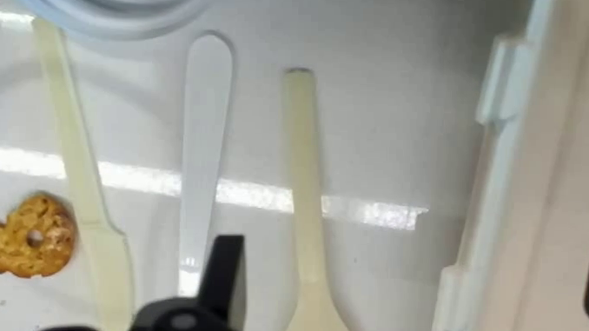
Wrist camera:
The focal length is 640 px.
Input: the depth at the white utensil at 205,126?
Output: about 246 mm
Input: Estimate the distance from the camera to the cream utensil at 81,177.
Output: about 252 mm
Input: Estimate the distance from the camera to the pale cream spoon at 308,196.
Output: about 254 mm
Input: Taking 480 mm as the threshold, is the surface at 567,201 beyond it from the camera? Return a boolean.
Output: false
Input: Tell me the distance from the viewpoint to the surface at 255,147.
Output: about 248 mm
Input: How much is the distance from the white utensil at 205,126 to the surface at 255,147?
Output: about 21 mm
Input: the surface at 201,44 further than 440 mm from cam
Return a boolean.
Output: false
Input: distance from the surface at 16,252 to the surface at 334,219?
Output: about 130 mm
